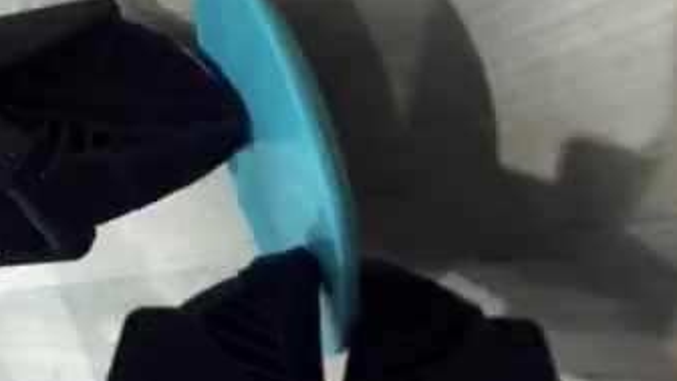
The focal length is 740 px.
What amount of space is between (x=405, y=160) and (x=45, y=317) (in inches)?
12.83

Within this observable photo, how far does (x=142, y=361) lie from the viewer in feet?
0.46

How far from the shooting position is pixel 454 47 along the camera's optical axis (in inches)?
7.42

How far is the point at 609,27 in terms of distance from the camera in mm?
162

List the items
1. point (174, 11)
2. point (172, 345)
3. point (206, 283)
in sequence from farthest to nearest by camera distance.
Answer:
point (206, 283)
point (174, 11)
point (172, 345)

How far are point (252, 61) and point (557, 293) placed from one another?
4.19 inches

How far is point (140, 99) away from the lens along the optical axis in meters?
0.22

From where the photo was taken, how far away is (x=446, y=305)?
161 millimetres

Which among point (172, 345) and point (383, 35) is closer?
point (172, 345)

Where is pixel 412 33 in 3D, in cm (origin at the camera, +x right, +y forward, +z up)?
(1.9, 19.5, 4.1)

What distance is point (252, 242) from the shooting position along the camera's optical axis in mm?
279

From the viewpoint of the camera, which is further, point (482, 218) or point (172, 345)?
point (482, 218)

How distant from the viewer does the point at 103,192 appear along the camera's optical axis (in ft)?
0.69

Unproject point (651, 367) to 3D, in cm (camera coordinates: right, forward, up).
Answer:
(8.0, 18.9, -4.6)

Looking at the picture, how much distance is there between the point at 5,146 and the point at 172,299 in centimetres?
15.2

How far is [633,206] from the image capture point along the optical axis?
174 mm

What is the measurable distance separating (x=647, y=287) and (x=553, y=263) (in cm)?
2.4

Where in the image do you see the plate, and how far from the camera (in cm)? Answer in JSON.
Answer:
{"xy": [281, 148], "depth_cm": 21.0}
